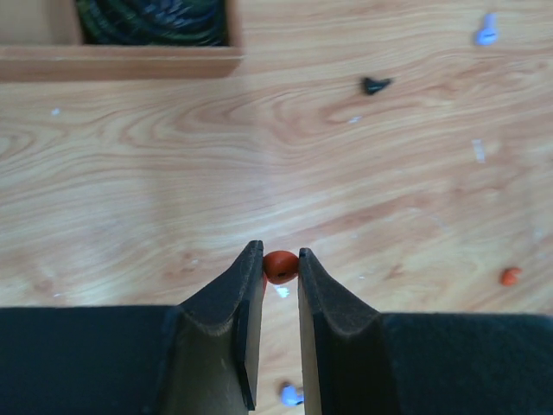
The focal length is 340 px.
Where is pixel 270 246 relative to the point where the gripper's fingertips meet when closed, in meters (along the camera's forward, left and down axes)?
(0.126, 0.009, 0.011)

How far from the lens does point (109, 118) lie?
8.79 inches

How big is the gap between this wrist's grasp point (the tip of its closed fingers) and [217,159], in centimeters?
12.7

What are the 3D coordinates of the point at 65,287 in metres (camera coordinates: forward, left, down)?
(0.224, 0.145, 0.051)

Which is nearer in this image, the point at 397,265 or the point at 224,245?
the point at 224,245

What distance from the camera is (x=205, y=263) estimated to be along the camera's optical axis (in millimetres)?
257

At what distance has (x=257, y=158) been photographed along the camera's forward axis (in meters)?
0.264

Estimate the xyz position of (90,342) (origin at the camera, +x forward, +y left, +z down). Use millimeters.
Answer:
(32, 18, 13)

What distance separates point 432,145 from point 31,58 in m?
0.316

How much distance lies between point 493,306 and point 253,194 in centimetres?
31.8

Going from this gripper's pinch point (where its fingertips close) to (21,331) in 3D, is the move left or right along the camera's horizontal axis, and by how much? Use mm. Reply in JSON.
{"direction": "left", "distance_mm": 25}

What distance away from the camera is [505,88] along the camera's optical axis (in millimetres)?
356

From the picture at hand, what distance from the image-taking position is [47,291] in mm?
220

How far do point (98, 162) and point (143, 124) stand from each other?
0.128ft

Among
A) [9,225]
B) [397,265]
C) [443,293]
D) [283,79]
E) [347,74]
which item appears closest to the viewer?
[9,225]

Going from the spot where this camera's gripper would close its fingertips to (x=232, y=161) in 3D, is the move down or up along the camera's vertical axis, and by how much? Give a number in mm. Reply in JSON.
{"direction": "up", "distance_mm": 56}

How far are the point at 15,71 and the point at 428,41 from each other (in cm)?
32.2

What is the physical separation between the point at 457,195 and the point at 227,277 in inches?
12.44

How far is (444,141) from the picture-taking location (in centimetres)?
33.3

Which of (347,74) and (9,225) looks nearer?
(9,225)

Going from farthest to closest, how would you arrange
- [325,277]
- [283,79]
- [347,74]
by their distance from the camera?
[347,74] → [283,79] → [325,277]

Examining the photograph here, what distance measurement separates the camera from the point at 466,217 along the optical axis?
355 mm

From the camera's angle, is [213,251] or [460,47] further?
[460,47]

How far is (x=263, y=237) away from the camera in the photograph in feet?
0.895

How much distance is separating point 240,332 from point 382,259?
0.273 metres

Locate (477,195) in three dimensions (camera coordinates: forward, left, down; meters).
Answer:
(0.358, -0.209, -0.016)

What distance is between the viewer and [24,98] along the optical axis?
20.5 cm
